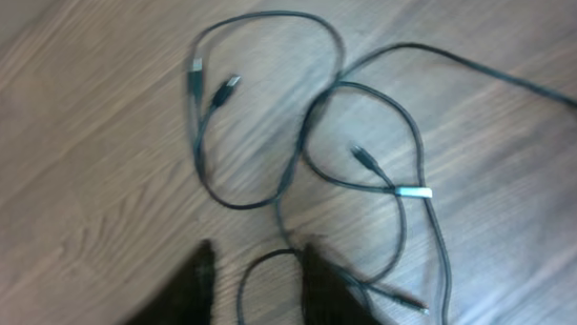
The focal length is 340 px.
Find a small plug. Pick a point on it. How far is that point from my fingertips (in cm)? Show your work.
Where the fingertips would meet: pixel (258, 257), depth ≈ 9.5 cm
Small plug: pixel (224, 93), depth ≈ 37.5 cm
Forward = object depth - fingertip depth = 37.5 - 9.5 = 28.0 cm
Right of the fingertips ≈ -4.0 cm
Down from the fingertips ≈ -8.1 cm
Straight-line distance = √(forward² + right² + down²) = √(28.0² + (-4.0)² + (-8.1)²) = 29.4 cm
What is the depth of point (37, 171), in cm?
42.2
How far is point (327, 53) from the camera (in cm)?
36.3
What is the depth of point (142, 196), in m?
0.396
